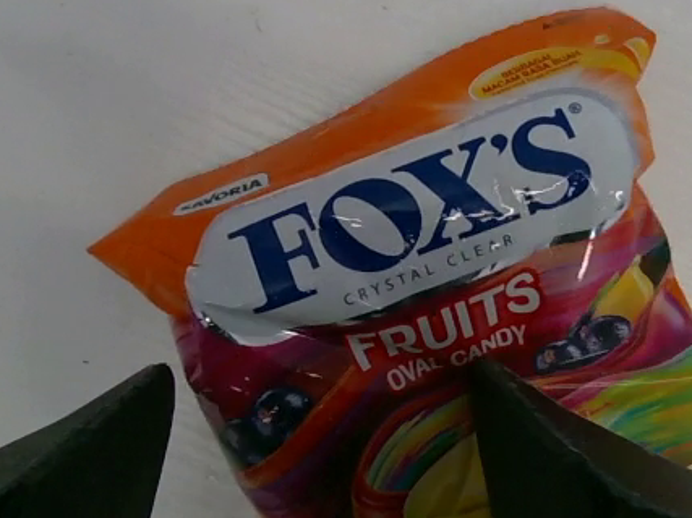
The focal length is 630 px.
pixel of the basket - No basket in this image
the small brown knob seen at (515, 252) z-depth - Not visible
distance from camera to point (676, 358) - 13.6 cm
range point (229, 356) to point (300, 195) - 3.7 cm
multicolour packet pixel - (462, 279)
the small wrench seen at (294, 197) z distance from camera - Not in frame
